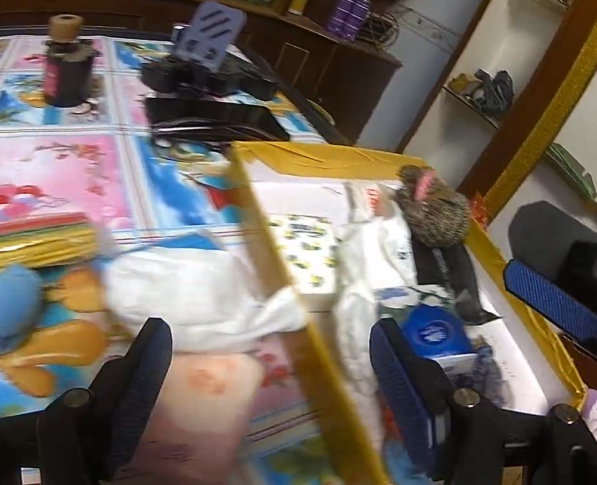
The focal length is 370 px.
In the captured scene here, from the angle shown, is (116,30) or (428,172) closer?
(428,172)

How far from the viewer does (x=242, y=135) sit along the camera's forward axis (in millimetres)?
353

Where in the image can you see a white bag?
[368, 255]

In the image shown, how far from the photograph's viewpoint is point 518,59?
106.1 centimetres

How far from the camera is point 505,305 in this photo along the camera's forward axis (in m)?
0.32

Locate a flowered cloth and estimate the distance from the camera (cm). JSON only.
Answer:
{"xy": [47, 159], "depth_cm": 24.6}

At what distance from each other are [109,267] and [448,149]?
4.738 ft

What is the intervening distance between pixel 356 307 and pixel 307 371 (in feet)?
0.15

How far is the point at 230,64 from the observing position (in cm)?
45.4

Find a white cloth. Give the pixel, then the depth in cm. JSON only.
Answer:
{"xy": [202, 296], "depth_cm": 17.4}

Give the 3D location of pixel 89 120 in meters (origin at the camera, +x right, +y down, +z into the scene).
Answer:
(-0.205, -0.120, 0.304)

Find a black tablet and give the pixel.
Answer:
(213,118)

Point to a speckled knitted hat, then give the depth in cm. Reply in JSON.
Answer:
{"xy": [438, 217], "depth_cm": 28.1}

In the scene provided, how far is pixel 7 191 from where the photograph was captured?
0.21 meters

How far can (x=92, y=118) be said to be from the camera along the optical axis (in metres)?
0.31

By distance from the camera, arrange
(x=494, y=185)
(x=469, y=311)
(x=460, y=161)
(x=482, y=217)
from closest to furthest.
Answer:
(x=469, y=311), (x=482, y=217), (x=494, y=185), (x=460, y=161)

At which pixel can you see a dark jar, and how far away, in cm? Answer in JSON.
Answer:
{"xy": [68, 70], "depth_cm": 27.8}

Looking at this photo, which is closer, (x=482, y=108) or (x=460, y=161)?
(x=482, y=108)

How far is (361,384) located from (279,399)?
5.4 centimetres

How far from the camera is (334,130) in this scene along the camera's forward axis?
50.0 centimetres

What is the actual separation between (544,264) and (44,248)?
221 mm

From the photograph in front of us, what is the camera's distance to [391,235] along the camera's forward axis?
0.29 meters

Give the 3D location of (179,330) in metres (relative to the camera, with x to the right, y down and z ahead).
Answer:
(-0.054, 0.041, 0.160)
